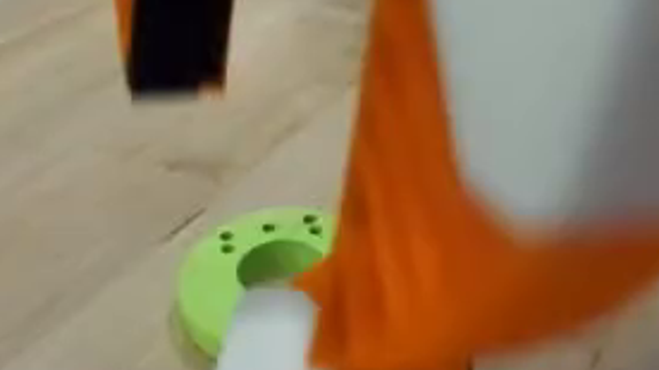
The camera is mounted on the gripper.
- how far away is the spot at pixel x=271, y=118 from the spot at pixel x=106, y=58
a. 3.0 inches
b. 5.2 inches
c. 1.1 inches
d. 1.8 inches
- b
- How much deeper does the spot at pixel x=106, y=58 sit in the image than the spot at pixel x=144, y=325?
a. 7.5 inches
b. 25.3 inches
c. 4.1 inches
d. 13.8 inches
- a
- How far is the spot at pixel x=44, y=247 from where the picture was taken?
a. 17.4 inches
b. 9.0 inches
- a
- From the camera, how far is the spot at pixel x=271, y=118?
a. 2.1 inches
b. 9.6 inches
c. 20.5 inches
d. 4.5 inches
- c
- How far apart are the spot at pixel x=106, y=53 and the spot at pixel x=96, y=227 in real space, point to point?
a. 7.0 inches
b. 14.9 inches
- a
- So how far is the spot at pixel x=44, y=247 from the spot at pixel x=204, y=187?
a. 1.7 inches
b. 3.2 inches
- b
- Please report the distance between the lens and the spot at pixel x=96, y=227.
a. 10.3 inches
b. 17.8 inches
- b
- How far off is the spot at pixel x=106, y=53 from whoever took this picture?
a. 5.9 inches
b. 23.3 inches
c. 11.8 inches
- b
